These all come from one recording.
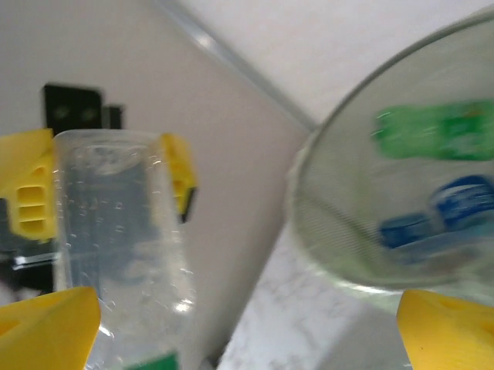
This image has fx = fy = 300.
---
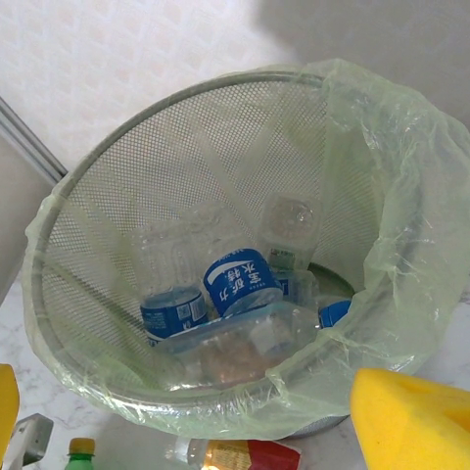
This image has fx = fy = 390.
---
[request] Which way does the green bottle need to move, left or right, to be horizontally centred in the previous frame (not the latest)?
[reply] left
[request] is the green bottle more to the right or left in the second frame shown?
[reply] left
